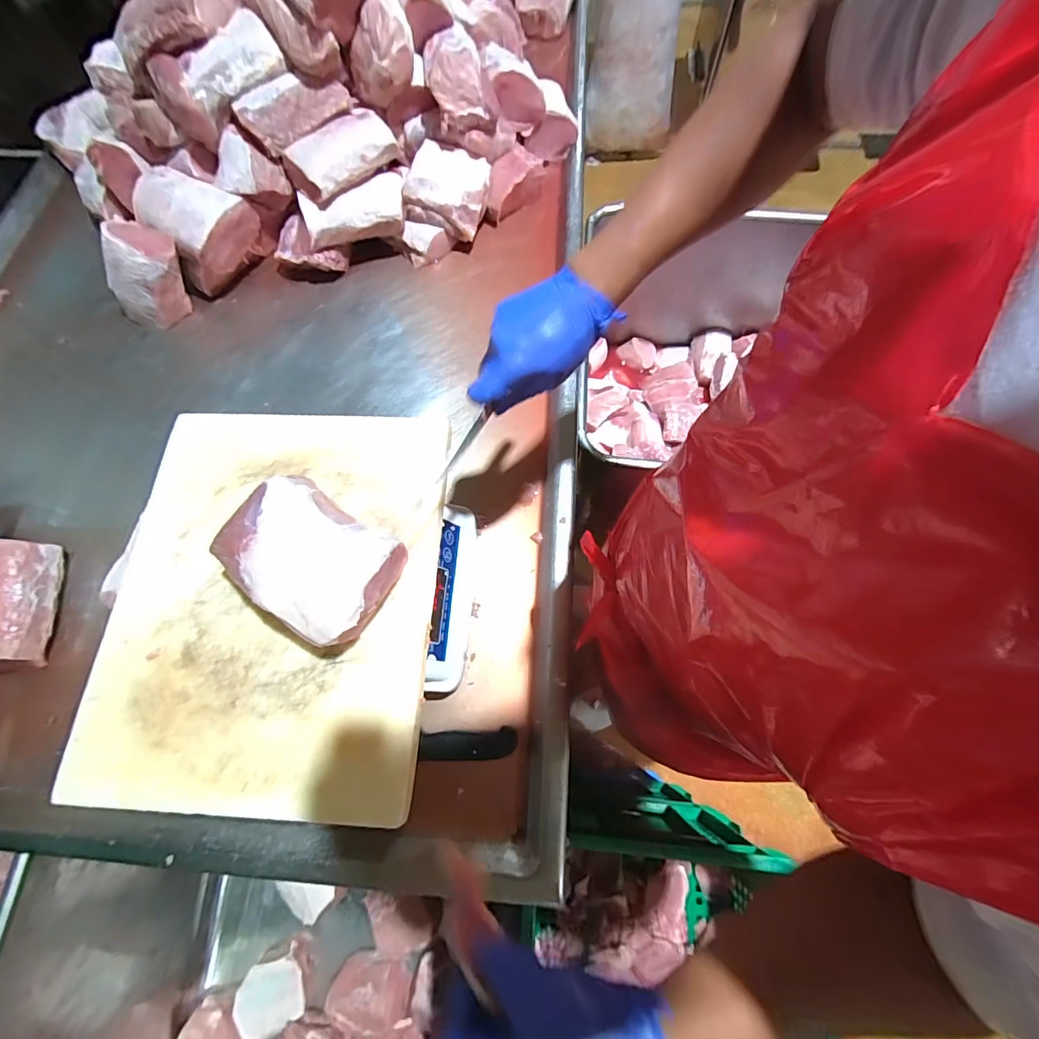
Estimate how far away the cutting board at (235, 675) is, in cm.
42.8
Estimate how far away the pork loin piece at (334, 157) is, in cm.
75.2
